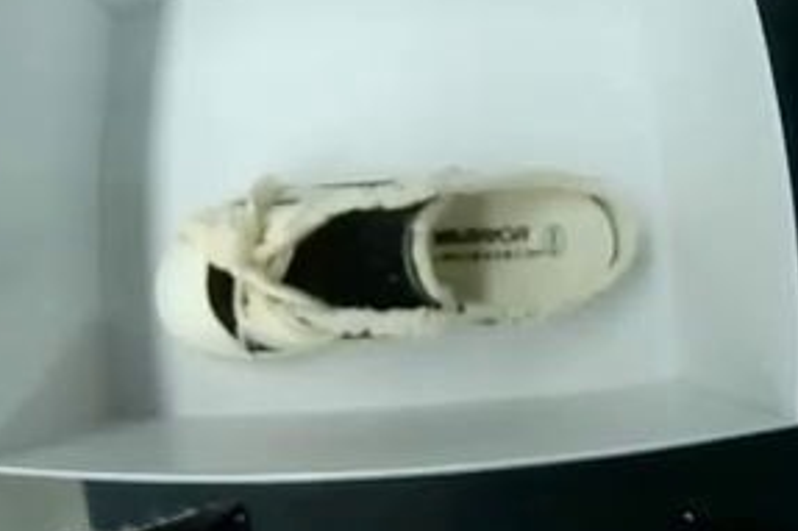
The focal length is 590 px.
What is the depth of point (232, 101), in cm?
33.9
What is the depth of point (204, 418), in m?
0.336
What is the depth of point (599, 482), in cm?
34.5
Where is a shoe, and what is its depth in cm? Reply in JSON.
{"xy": [287, 268], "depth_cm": 28.4}
